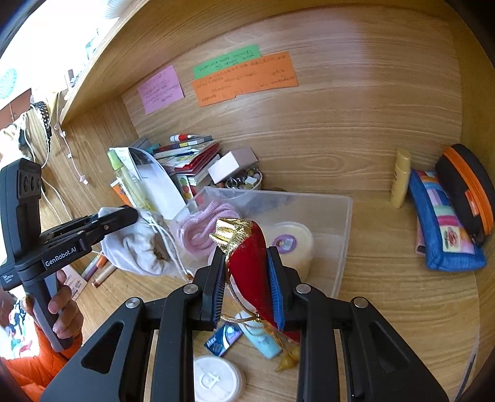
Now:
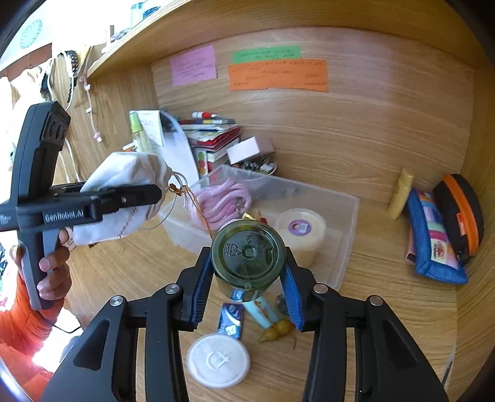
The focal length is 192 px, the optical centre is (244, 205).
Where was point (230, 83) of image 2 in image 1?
[198, 100]
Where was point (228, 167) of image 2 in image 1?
[211, 188]
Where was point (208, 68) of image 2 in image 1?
[173, 89]
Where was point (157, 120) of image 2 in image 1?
[129, 156]
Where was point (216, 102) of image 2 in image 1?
[190, 121]
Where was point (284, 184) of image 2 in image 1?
[271, 195]
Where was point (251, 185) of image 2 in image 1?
[238, 202]
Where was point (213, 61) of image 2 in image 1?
[176, 81]
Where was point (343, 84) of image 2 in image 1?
[312, 73]
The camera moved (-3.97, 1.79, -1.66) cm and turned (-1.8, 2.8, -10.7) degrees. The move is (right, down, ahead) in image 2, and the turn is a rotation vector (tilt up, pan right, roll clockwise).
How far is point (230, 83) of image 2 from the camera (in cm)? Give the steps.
Same point in image 1: (198, 100)
Lens distortion: too large to triangulate
Depth by eye ≈ 35.9 cm
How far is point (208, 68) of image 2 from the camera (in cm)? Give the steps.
Same point in image 1: (173, 89)
Lens distortion: too large to triangulate
Depth by eye ≈ 35.4 cm
